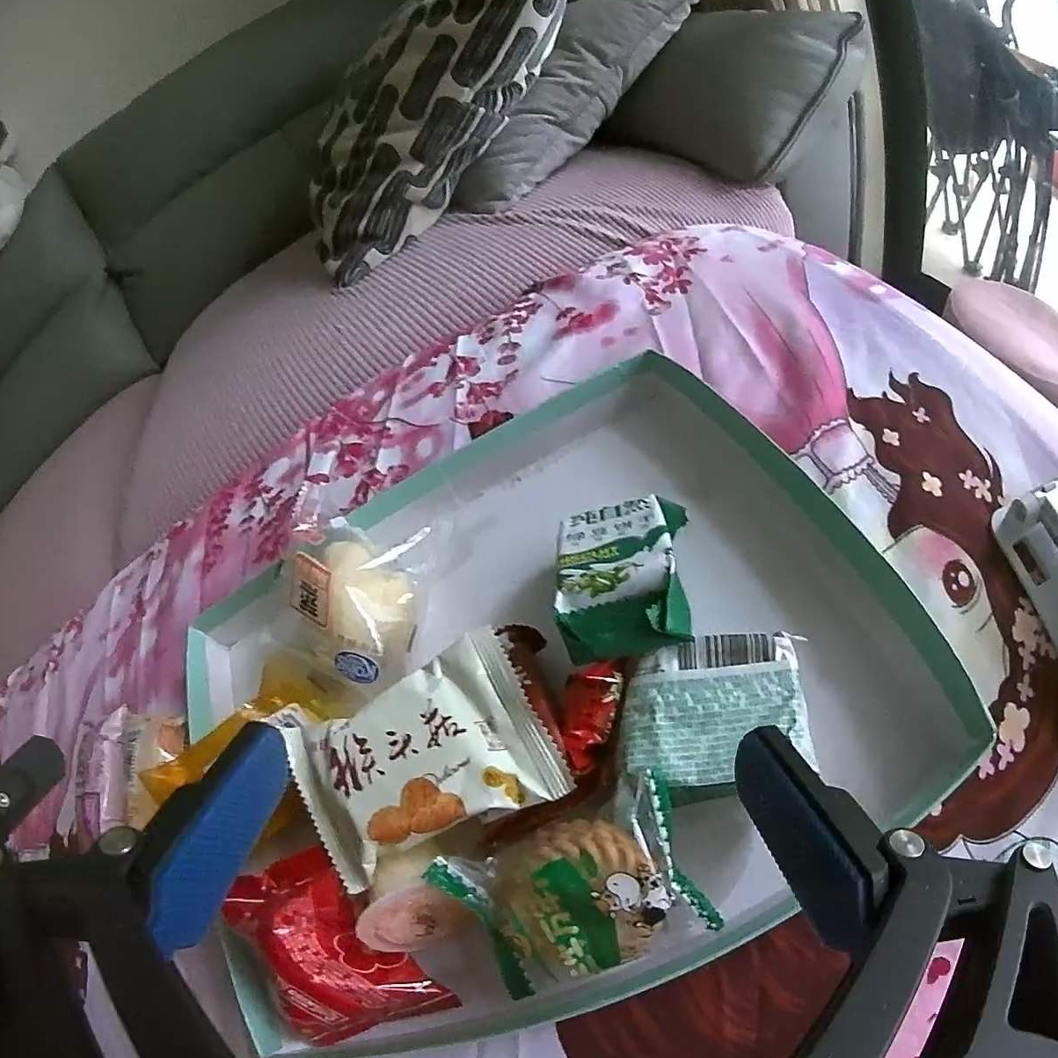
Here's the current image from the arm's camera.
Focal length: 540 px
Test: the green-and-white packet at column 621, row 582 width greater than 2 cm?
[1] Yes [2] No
[1] Yes
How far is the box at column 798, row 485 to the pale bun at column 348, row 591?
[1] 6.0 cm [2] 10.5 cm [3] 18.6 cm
[3] 18.6 cm
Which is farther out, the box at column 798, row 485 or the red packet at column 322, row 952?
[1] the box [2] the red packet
[1] the box
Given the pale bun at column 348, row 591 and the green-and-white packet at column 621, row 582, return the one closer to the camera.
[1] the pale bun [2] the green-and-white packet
[2] the green-and-white packet
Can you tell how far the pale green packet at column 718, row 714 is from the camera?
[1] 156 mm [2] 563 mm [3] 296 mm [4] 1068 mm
[1] 156 mm
